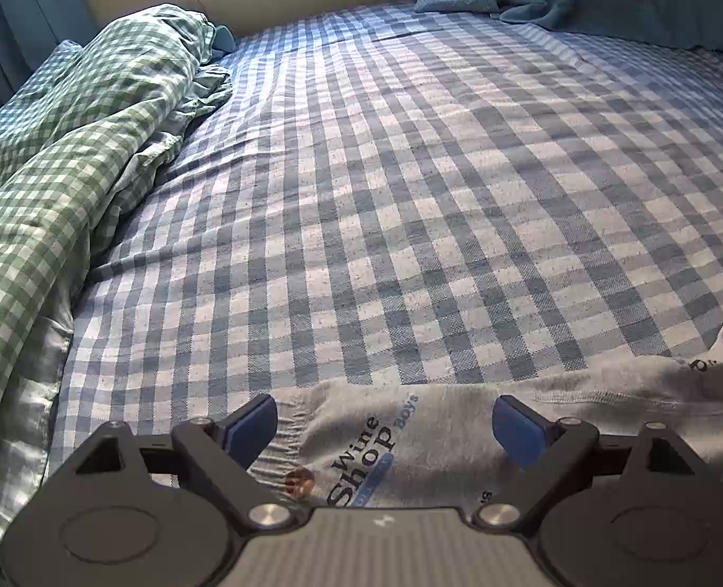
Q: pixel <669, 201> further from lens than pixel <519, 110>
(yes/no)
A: No
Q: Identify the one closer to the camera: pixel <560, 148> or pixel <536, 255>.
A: pixel <536, 255>
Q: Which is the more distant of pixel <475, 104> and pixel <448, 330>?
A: pixel <475, 104>
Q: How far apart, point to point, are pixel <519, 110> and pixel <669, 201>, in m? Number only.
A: 0.189
